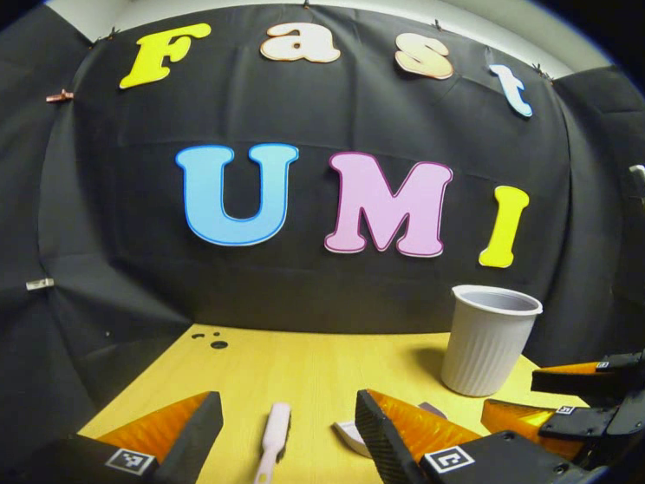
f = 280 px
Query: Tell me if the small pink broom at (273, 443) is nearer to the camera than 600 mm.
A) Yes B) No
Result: A
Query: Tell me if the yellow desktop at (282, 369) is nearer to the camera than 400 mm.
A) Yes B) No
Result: B
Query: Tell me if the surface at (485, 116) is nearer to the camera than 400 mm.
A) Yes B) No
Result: B
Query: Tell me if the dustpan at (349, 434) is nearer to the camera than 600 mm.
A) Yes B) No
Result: A
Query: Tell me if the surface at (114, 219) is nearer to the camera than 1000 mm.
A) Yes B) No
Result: A
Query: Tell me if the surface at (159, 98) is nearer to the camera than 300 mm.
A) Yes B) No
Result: B
